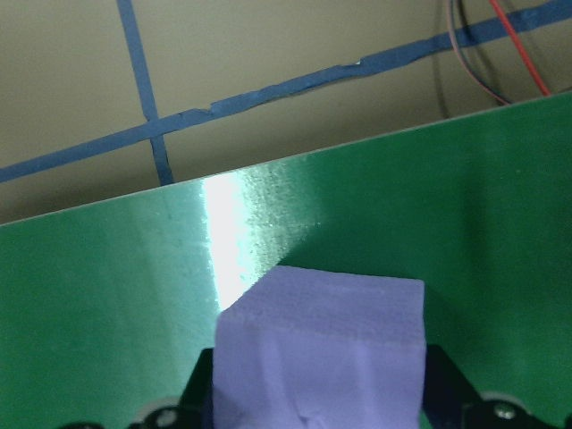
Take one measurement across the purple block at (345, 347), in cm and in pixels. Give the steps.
True span ~ 6.1 cm
Edges: (215, 347), (424, 347)
Span in the image = 424 - 215 = 209 px
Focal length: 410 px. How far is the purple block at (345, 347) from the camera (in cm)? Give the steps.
Distance from the camera = focal length * true span / span in the image = 410 * 6.1 / 209 = 12.0 cm
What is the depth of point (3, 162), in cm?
30.1
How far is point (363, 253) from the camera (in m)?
0.160
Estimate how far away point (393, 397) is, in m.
0.116
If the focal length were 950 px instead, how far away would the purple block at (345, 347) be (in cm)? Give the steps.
Distance from the camera = focal length * true span / span in the image = 950 * 6.1 / 209 = 27.7 cm
